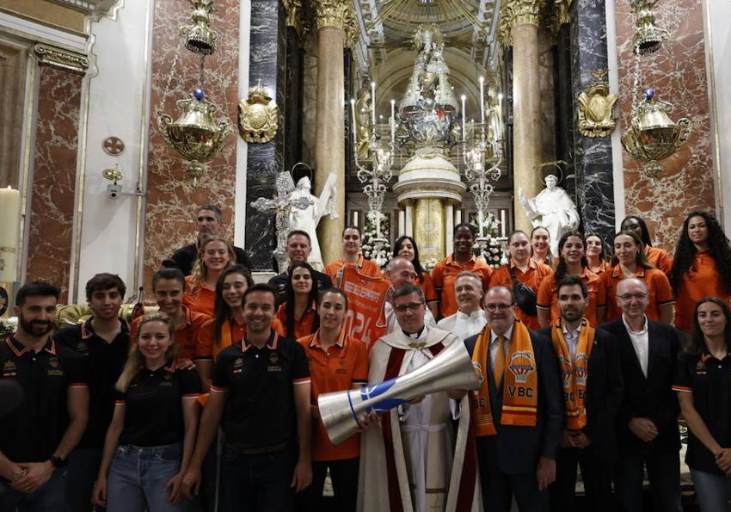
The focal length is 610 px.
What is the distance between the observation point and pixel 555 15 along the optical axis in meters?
12.3

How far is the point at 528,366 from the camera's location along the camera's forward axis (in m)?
3.51

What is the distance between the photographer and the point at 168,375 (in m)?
3.48

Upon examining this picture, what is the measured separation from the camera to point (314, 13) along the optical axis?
1313 cm

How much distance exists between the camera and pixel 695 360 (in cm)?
354

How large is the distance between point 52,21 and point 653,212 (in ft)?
30.9

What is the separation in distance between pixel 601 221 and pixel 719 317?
261 inches

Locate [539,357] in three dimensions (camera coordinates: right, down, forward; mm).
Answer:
(1030, 600, 3554)

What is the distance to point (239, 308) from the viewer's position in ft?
13.2

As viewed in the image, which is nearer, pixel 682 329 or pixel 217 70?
pixel 682 329

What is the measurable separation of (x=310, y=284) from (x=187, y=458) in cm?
137

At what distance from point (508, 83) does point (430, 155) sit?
2.75m

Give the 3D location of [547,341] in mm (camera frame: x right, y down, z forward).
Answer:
(1094, 512, 3613)

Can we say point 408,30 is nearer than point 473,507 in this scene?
No

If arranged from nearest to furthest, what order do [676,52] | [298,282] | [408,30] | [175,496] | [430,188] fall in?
[175,496] → [298,282] → [676,52] → [430,188] → [408,30]

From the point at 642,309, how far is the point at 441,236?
8.56m

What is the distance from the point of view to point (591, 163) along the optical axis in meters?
9.96

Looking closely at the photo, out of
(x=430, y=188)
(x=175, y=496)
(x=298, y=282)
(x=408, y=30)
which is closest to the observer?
(x=175, y=496)

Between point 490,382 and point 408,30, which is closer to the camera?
point 490,382

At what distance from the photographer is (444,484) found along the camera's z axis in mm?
3450

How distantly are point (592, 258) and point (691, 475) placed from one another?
2151mm

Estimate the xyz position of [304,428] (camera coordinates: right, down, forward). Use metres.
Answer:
(-0.34, 0.95, 3.38)

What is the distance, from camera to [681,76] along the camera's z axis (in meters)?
9.30
